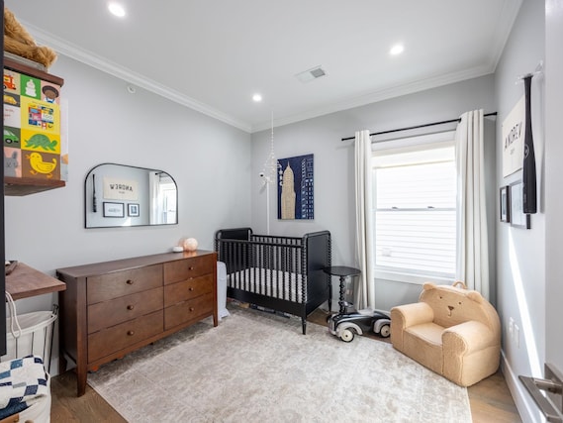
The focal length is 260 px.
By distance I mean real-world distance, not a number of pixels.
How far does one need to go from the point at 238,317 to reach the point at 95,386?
4.87 ft

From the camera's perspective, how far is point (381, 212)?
310cm

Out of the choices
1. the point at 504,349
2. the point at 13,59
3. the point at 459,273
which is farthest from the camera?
the point at 459,273

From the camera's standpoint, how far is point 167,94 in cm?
282

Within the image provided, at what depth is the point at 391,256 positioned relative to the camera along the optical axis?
303 cm

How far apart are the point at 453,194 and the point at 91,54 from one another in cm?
360

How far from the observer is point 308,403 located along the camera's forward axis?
171 centimetres

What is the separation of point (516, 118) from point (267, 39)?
182 cm

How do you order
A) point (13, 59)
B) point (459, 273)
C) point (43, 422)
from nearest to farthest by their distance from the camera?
point (13, 59) → point (43, 422) → point (459, 273)

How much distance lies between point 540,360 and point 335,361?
1.30m

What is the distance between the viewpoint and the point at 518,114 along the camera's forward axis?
1.66 metres

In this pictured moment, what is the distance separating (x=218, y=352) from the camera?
7.56 feet

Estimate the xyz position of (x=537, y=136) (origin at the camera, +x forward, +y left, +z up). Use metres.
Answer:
(1.41, -1.35, 0.40)

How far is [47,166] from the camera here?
2.29 feet

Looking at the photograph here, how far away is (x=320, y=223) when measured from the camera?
3439 millimetres

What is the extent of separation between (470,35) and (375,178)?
1477 millimetres

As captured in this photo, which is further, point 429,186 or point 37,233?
point 429,186

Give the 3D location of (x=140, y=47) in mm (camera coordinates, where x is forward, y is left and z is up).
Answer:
(2095, 1165, 1350)

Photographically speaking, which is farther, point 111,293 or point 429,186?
point 429,186

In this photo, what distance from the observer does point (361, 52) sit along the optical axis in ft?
7.32

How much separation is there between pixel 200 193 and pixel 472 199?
2886 millimetres

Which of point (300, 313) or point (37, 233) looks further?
point (300, 313)

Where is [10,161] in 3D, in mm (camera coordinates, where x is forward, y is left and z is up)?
(625, 675, 123)
